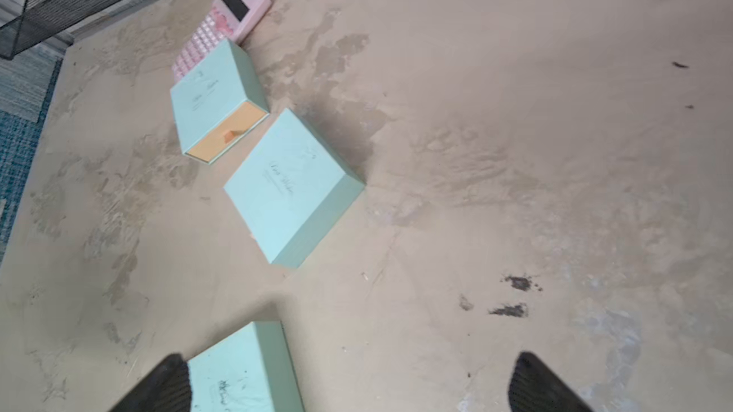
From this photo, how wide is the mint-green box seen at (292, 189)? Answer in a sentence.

That'd be about 100 mm.

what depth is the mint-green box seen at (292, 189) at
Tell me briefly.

Maybe 315 mm.

